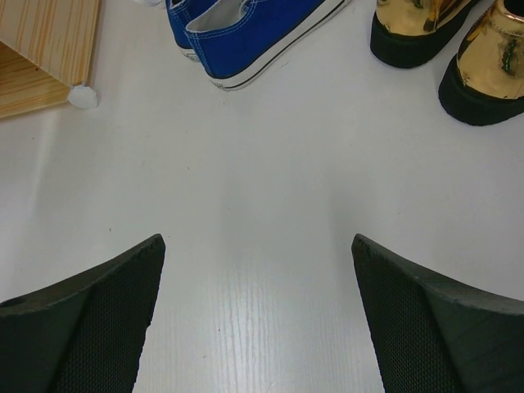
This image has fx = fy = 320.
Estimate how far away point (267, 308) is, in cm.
29.9
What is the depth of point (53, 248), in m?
0.393
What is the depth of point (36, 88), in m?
0.463
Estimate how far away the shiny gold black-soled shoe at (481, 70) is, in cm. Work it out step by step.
Actual size ≈ 8.9 cm
Opposite edges: (481, 17), (481, 124)
Apparent size = 124 - 17 = 107 px
Depth = focal length · actual size / apparent size = 320 · 8.9 / 107 = 26.6 cm
